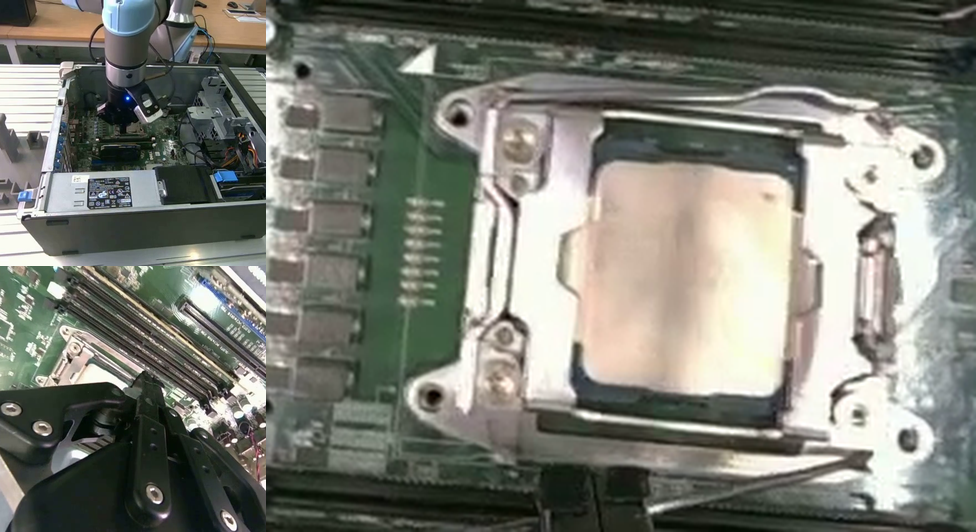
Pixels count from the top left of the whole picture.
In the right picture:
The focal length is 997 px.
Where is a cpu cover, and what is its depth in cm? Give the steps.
Location: (849, 266)
Opposite edges: (470, 256), (901, 298)
Size in the image = √((901 - 470)² + (298 - 256)²) = 433 px
Physical size ≈ 8.4 cm
Depth = focal length × physical size / size in the image = 997 × 8.4 / 433 = 19.3 cm
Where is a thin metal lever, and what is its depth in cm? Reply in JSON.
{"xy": [784, 478], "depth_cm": 19.1}
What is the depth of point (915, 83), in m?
0.203
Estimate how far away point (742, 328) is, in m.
0.189
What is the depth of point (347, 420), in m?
0.192
